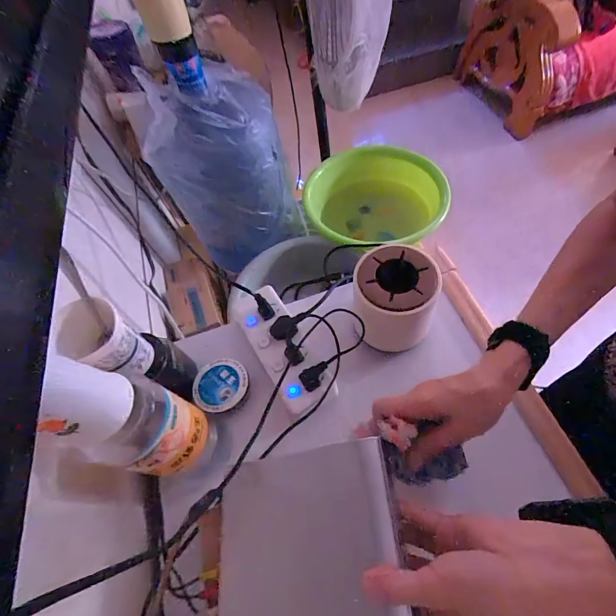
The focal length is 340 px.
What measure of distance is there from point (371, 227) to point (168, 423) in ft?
2.671

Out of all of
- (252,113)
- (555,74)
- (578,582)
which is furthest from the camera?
(555,74)

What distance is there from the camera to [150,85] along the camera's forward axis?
1.994 ft

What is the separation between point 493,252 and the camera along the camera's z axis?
6.858 feet

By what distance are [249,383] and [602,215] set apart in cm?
44.1

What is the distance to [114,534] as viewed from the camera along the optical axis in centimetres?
38.2

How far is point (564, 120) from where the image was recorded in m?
1.781

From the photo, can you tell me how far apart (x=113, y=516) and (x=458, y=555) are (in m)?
0.349

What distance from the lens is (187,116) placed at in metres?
0.617

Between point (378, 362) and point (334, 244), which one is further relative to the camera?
point (334, 244)

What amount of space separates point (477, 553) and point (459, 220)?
2.072m

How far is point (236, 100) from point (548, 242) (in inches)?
85.47

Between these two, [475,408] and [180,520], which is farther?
[180,520]

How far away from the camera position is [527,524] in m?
0.232

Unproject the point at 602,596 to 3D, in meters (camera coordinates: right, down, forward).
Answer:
(0.177, 0.173, 0.188)

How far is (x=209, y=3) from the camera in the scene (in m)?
0.701

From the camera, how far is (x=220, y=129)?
0.616 m

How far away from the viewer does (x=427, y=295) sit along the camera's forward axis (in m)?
0.387

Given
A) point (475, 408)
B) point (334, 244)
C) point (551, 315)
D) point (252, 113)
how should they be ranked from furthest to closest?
1. point (334, 244)
2. point (252, 113)
3. point (551, 315)
4. point (475, 408)

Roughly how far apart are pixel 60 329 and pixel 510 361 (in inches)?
17.06

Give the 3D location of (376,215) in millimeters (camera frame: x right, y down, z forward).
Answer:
(203, -270, 989)

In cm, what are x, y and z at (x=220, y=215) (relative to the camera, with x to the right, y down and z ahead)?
(-18.3, -19.8, 76.3)

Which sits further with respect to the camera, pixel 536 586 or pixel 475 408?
pixel 475 408
